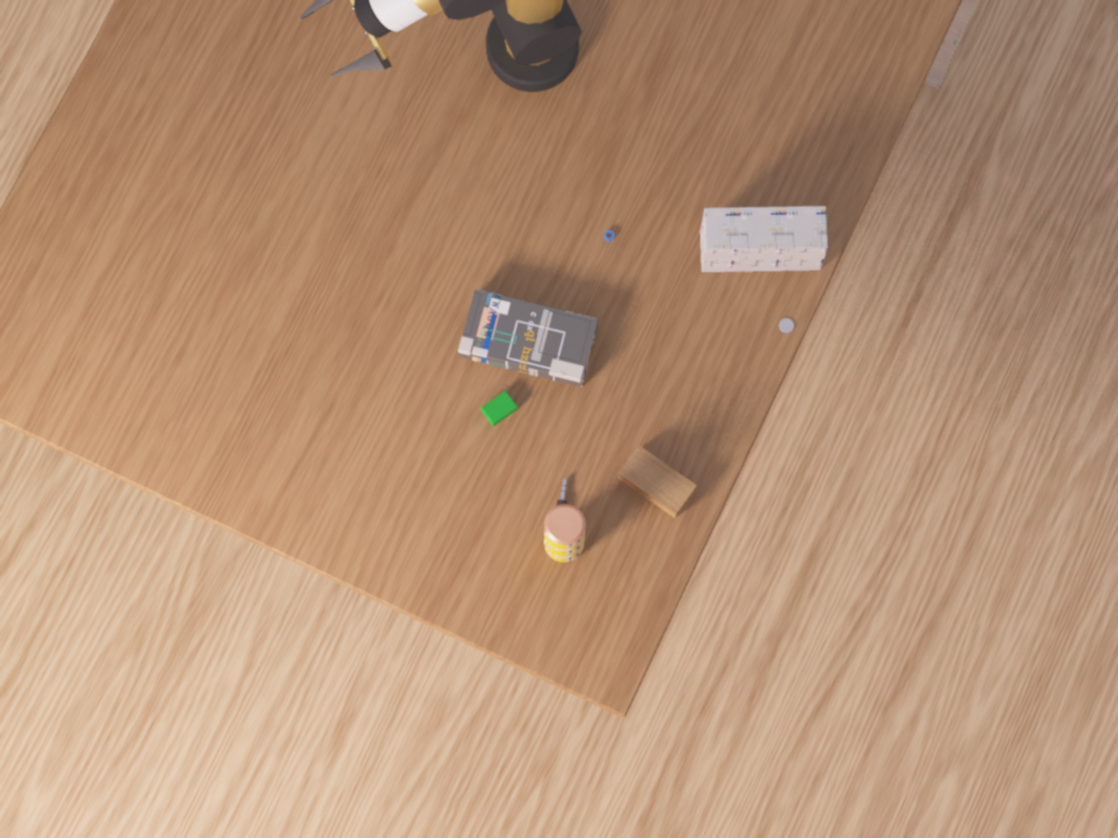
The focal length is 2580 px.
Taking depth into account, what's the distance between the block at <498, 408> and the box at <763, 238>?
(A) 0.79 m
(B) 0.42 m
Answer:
B
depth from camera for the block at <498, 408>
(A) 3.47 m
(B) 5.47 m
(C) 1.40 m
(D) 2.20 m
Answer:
A
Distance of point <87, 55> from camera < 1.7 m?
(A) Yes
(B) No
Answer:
B
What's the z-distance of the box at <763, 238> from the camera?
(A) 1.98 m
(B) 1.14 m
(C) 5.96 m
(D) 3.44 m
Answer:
D
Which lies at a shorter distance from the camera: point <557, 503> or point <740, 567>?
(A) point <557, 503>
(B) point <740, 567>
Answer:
A
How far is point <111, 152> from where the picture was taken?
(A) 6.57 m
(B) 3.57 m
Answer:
B
